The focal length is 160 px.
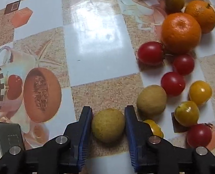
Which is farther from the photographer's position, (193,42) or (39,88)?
(39,88)

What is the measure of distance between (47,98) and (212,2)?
0.756ft

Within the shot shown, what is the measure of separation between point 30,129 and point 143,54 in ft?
0.403

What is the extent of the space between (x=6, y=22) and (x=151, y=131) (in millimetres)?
204

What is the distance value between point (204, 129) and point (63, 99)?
0.124 metres

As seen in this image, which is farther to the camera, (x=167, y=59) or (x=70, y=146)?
(x=167, y=59)

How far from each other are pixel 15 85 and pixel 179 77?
0.504 feet

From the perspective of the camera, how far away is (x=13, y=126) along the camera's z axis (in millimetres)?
117

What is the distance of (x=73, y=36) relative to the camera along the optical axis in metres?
0.147

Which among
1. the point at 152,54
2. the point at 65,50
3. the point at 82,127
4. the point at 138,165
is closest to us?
the point at 138,165

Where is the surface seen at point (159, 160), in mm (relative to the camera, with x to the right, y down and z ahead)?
(24, 36, 65)

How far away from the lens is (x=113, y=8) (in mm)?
152

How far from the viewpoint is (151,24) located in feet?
0.480

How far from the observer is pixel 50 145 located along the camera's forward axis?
0.075m

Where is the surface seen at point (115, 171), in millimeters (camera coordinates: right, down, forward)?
(7, 74, 121)

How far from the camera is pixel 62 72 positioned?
5.50 inches

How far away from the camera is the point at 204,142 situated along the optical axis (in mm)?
105

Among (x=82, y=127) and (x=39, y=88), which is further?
(x=39, y=88)

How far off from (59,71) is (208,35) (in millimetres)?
166

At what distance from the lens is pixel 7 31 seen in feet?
0.504

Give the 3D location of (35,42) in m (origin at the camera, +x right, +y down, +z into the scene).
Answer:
(-0.078, -0.046, 0.148)

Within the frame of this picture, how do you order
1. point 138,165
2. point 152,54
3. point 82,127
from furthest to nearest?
point 152,54, point 82,127, point 138,165

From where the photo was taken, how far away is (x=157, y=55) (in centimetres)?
12.2
